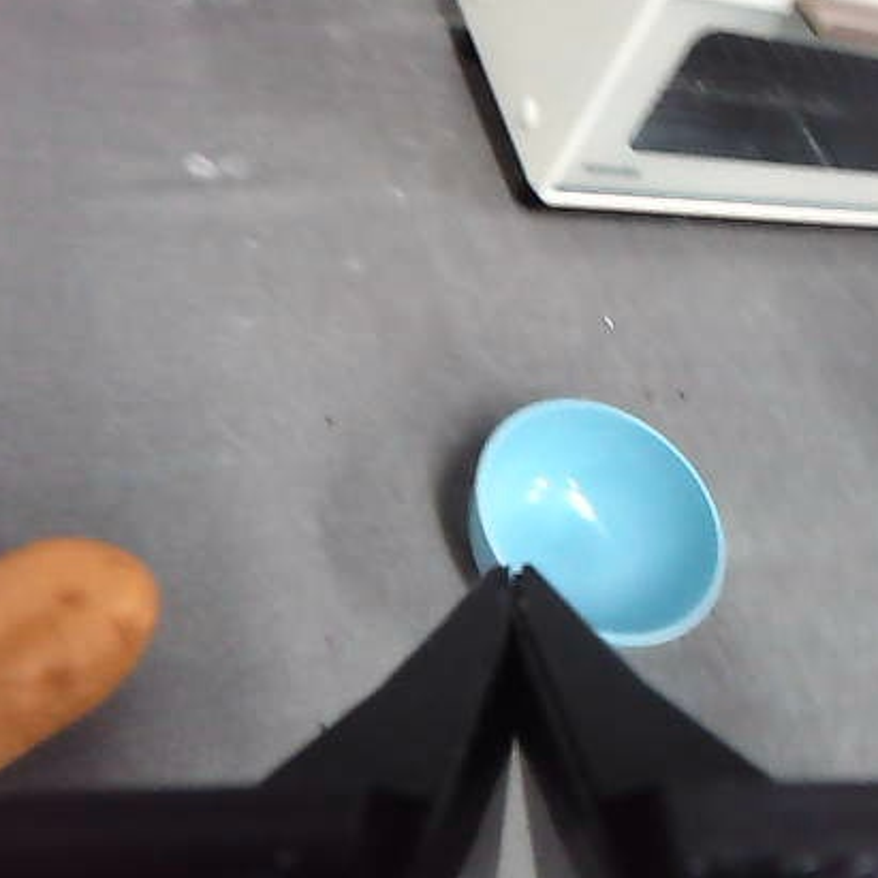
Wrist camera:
which one closer to gripper, the potato or the blue bowl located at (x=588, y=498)?
The potato

